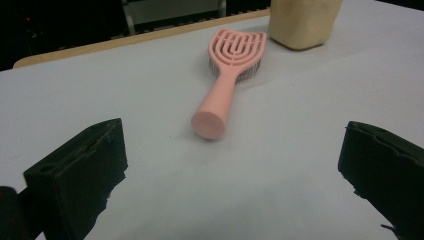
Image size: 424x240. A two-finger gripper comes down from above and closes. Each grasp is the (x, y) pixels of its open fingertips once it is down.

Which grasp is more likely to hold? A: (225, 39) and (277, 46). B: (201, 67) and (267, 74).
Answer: B

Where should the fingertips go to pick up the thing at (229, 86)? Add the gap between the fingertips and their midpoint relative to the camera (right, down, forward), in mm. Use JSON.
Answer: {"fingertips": [[201, 65], [264, 76]], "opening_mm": 87, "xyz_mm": [26, -66, 288]}

